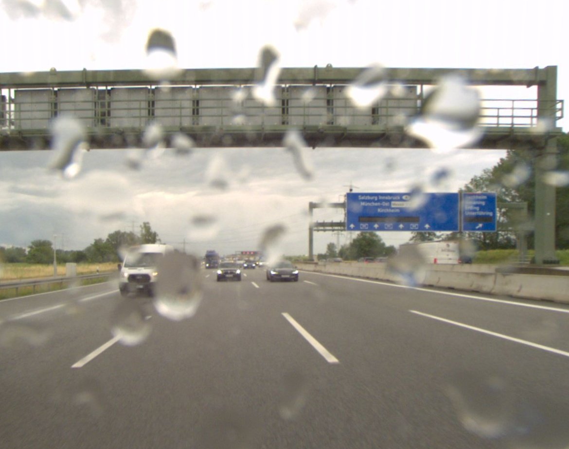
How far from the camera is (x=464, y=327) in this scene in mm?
10545

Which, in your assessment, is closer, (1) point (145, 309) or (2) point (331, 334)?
(2) point (331, 334)

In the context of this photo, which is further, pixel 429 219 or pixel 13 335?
pixel 429 219

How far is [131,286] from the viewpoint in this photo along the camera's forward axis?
18161mm

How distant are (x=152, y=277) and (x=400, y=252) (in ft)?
205

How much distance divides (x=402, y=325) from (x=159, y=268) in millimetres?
11591

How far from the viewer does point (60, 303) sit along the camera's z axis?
1640cm

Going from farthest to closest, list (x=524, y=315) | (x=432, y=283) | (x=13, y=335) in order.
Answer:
(x=432, y=283) > (x=524, y=315) > (x=13, y=335)

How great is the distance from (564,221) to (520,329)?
31.8 ft

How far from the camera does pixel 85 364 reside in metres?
6.67

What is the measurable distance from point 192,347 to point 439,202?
215 ft

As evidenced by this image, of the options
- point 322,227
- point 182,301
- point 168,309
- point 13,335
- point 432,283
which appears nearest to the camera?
point 13,335

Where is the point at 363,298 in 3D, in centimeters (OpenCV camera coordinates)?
(300, 300, 1815)

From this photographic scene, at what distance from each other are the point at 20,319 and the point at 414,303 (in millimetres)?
12924

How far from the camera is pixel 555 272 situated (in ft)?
56.4

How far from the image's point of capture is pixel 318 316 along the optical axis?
502 inches

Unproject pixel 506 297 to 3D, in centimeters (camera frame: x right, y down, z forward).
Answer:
(770, 269, 1692)

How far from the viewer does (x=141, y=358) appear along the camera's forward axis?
712 cm

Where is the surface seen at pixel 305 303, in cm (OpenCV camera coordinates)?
(68, 295, 1639)

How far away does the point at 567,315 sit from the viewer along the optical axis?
1278cm

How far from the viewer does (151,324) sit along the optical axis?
11.0 m

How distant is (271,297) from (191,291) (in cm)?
565

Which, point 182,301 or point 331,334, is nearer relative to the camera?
point 331,334
